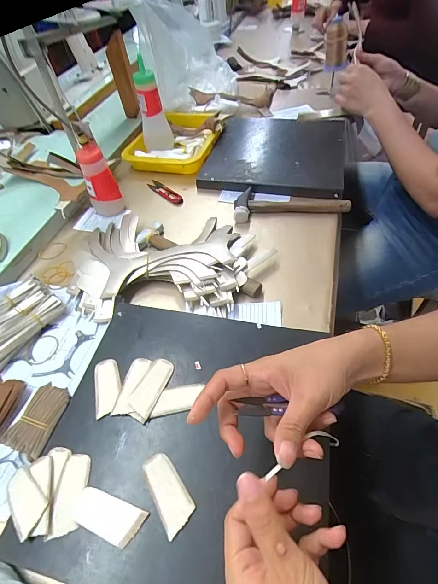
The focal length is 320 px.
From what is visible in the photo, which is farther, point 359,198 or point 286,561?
point 359,198

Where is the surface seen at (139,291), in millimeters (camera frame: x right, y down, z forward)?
(-128, -1, 517)

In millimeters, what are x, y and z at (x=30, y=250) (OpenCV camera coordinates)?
(-340, -75, 575)

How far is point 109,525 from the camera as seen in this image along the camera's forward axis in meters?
0.30

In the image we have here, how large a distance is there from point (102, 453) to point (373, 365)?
0.965ft

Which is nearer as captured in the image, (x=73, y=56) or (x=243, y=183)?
(x=243, y=183)

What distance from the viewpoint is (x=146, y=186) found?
0.71 meters

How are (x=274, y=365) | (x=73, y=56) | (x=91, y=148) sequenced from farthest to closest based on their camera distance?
(x=73, y=56) > (x=91, y=148) > (x=274, y=365)

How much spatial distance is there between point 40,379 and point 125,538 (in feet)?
0.76

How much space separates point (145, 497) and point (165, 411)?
0.09m

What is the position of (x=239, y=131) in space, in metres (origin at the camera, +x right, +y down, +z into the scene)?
(0.052, -0.400, 0.792)

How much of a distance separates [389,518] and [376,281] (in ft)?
1.51

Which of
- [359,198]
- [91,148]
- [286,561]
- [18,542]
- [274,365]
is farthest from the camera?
[359,198]

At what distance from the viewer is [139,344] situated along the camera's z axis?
433 mm

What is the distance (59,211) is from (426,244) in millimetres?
741

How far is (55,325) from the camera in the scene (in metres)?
0.48

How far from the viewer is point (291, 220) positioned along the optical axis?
60.3 centimetres

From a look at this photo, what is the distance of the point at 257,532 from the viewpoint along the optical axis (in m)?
0.20

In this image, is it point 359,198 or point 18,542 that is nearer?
point 18,542

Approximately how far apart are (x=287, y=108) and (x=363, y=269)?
53.5 centimetres

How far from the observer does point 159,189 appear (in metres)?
0.70

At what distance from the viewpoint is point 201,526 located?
30.0cm

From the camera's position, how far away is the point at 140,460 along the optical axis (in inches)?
13.40
